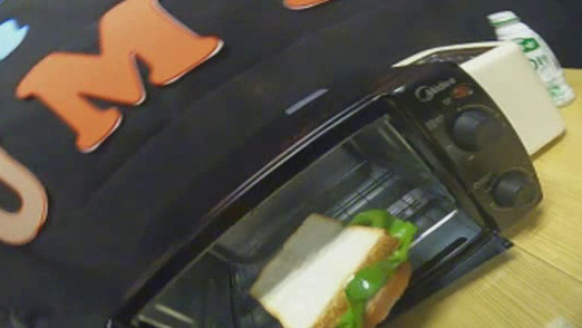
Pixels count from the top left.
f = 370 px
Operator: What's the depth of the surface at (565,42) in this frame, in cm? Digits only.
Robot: 60.5
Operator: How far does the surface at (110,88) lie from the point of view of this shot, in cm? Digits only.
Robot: 70.1
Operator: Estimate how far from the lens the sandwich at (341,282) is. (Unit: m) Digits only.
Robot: 0.233
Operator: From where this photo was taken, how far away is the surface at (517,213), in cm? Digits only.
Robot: 24.9
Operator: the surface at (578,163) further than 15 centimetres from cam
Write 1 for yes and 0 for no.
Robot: 1
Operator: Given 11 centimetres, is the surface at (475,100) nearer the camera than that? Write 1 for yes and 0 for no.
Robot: 0
